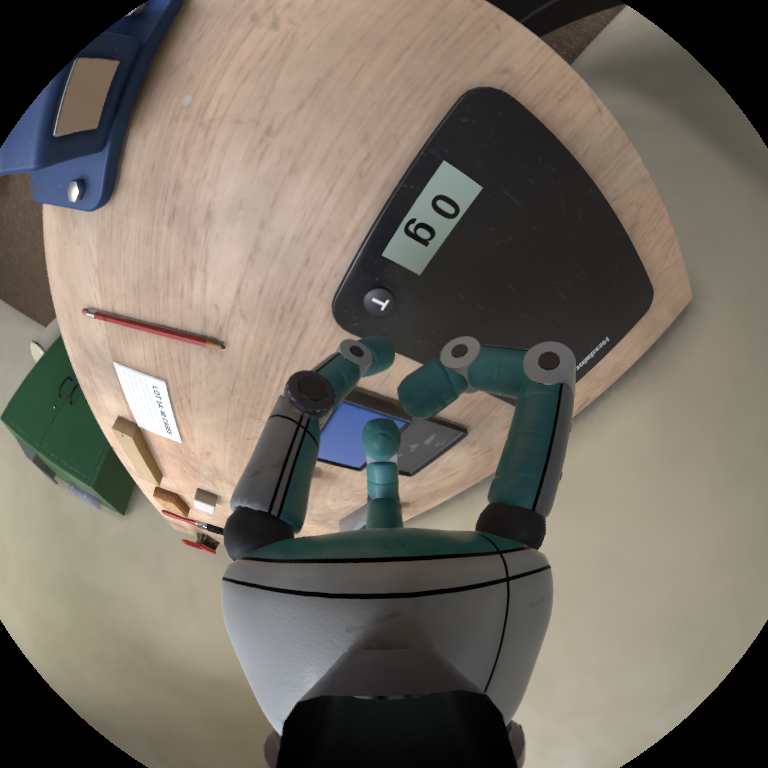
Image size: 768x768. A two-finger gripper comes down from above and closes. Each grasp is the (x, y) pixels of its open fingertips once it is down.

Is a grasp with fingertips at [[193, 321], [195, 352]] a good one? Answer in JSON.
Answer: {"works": false, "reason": "off_balance"}

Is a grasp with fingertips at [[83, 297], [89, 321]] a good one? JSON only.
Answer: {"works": false, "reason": "off_balance"}

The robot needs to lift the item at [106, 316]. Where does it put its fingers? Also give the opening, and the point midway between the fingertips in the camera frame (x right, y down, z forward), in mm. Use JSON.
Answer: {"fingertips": [[140, 310], [145, 336]], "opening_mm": 28, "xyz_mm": [-204, -51, 162]}

